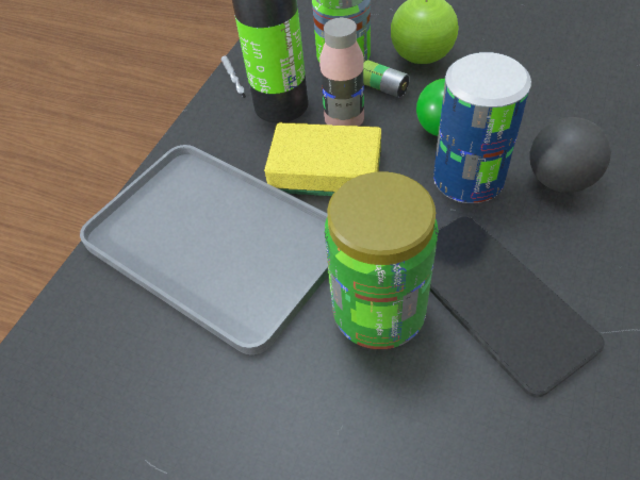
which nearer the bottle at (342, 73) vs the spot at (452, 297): spot at (452, 297)
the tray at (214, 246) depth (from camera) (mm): 523
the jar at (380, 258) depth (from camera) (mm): 355
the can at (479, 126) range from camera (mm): 457
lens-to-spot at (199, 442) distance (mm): 421
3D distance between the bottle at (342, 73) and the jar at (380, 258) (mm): 257
